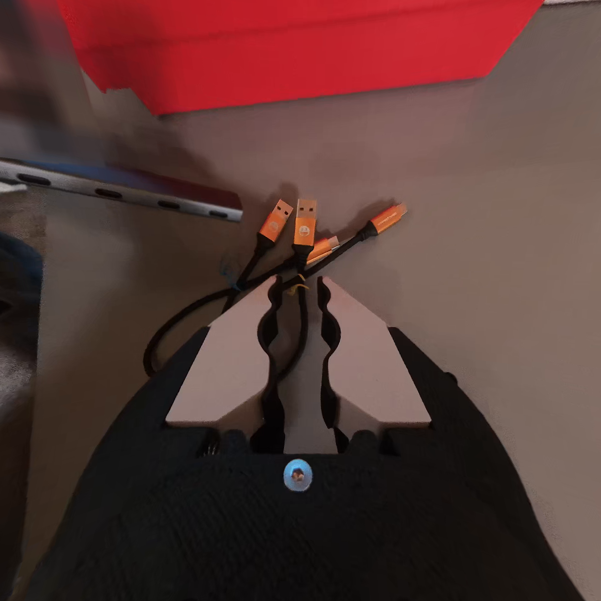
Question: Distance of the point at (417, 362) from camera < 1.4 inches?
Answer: no

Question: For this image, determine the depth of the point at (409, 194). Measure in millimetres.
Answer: 182 millimetres

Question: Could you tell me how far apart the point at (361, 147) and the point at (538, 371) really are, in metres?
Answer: 0.192 metres

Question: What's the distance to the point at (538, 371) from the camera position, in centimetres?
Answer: 15.5 centimetres

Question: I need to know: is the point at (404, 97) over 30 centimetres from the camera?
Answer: no

